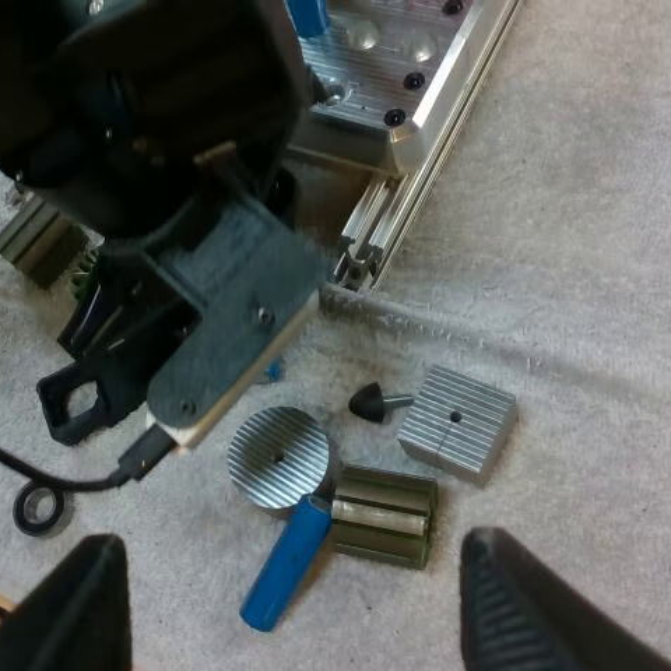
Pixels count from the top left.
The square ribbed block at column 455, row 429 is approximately 4 cm in width.
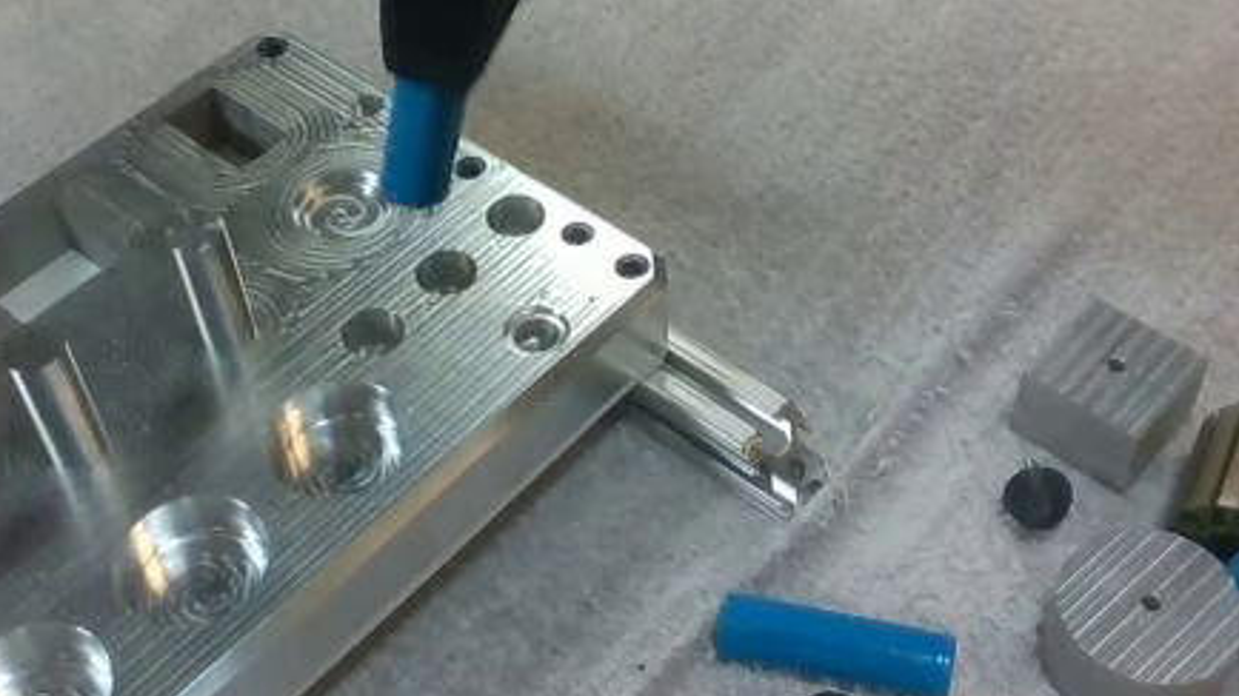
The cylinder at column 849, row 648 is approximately 2 cm in width.
